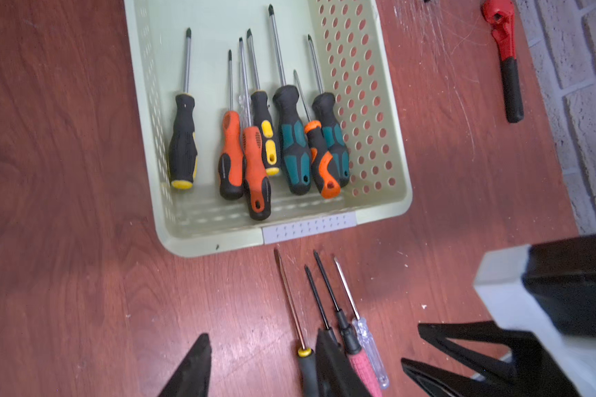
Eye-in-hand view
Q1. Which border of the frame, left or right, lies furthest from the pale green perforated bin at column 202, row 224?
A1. right

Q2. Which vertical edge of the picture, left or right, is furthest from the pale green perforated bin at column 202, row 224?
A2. right

